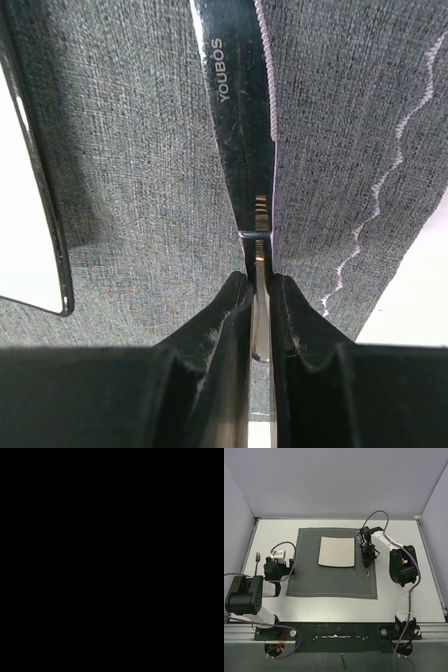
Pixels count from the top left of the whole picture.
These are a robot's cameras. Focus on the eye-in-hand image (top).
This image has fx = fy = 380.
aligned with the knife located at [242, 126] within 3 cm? No.
